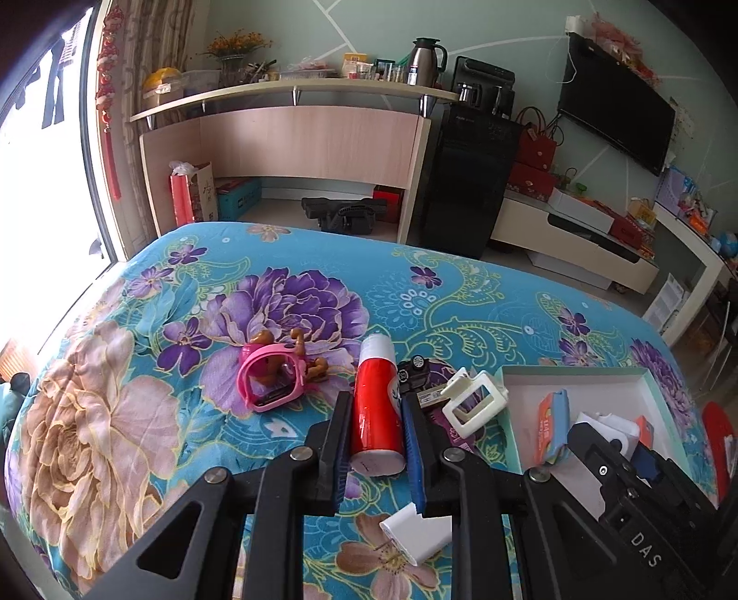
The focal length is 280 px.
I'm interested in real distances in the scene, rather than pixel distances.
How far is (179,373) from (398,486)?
0.228 metres

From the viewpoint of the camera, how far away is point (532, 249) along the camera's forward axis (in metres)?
1.258

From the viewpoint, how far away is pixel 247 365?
0.207 metres

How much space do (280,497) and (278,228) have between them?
17.97 inches

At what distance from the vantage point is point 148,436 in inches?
6.92

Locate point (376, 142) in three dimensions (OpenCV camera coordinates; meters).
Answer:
(0.010, -0.871, 1.146)

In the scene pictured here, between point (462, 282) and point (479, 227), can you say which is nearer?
point (462, 282)

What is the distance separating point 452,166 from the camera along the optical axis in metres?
1.043

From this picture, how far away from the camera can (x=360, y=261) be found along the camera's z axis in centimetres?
39.1

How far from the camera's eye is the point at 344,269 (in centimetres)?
37.5

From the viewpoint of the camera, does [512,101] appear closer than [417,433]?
No

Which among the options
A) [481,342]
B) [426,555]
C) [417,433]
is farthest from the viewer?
[481,342]

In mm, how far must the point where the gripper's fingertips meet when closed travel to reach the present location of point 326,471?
58

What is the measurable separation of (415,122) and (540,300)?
44.27 inches

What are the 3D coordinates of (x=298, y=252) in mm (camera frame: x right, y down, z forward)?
(-111, -107, 393)

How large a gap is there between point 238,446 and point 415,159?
93.8 cm

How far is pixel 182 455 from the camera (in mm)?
176

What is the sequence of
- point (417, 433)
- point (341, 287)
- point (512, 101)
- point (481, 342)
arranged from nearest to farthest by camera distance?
point (417, 433) → point (481, 342) → point (341, 287) → point (512, 101)

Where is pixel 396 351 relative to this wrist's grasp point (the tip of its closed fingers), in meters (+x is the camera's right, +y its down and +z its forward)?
(0.023, -0.008, 0.158)

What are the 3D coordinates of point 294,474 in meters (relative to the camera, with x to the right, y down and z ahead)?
(-0.023, 0.043, 0.072)

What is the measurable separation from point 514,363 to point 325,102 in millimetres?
1564

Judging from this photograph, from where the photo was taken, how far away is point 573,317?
0.367 metres

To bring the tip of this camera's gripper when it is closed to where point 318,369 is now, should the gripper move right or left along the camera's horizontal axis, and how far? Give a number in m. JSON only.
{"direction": "left", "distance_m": 0.049}

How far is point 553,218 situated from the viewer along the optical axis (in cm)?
113.1

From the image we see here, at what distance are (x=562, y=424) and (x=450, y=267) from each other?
274mm

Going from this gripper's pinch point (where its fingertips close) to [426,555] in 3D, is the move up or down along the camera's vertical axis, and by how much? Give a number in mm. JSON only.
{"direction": "down", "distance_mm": 115}

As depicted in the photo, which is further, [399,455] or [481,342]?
[481,342]
